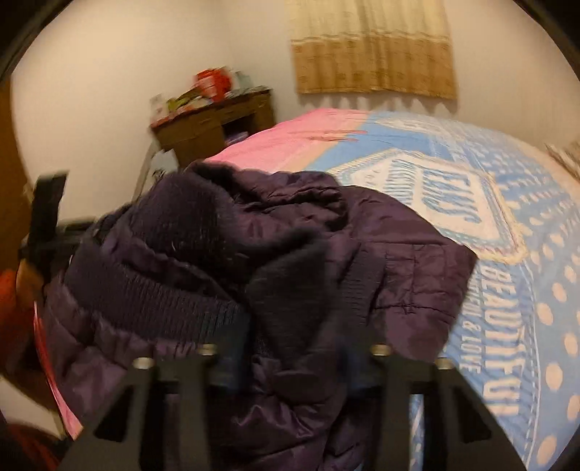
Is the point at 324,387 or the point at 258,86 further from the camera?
the point at 258,86

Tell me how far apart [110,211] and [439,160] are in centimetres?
206.6

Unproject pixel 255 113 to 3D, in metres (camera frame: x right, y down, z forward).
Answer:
(-0.353, -1.281, 1.821)

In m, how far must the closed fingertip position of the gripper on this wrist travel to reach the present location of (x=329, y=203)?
0.139

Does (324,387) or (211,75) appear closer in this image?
(324,387)

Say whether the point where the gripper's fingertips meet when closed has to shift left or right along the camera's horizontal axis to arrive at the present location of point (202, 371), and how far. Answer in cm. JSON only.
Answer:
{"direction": "left", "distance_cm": 3.1}

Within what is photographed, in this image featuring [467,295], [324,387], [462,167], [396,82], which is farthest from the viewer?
[396,82]

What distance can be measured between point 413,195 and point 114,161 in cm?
198.2

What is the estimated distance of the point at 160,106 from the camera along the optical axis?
4.299ft

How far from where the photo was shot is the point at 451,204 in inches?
11.00

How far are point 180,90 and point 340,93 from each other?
1531 millimetres

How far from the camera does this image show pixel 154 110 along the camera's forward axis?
132.4cm

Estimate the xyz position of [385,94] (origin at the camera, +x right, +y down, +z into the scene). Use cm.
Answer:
(81.2, -133.4, 146.1)

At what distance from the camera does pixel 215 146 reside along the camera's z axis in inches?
61.87

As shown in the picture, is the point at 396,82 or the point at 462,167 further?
the point at 396,82

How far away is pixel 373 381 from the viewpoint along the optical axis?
60mm

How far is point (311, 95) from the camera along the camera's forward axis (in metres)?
1.786

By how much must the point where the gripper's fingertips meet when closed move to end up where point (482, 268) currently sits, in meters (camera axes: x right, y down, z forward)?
(0.217, -0.013, 0.054)

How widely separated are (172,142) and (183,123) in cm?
27.1

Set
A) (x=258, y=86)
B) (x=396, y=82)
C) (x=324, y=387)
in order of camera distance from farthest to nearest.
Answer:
1. (x=258, y=86)
2. (x=396, y=82)
3. (x=324, y=387)

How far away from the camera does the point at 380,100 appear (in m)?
1.529

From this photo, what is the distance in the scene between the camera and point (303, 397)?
93mm

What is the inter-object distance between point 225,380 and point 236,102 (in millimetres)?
2069

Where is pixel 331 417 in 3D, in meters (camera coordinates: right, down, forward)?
(0.020, 0.086, 0.087)

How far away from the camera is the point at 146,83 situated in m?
1.208

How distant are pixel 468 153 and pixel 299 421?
707 mm

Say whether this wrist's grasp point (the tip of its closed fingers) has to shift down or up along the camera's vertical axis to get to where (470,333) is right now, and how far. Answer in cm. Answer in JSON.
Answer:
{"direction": "down", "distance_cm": 3.8}
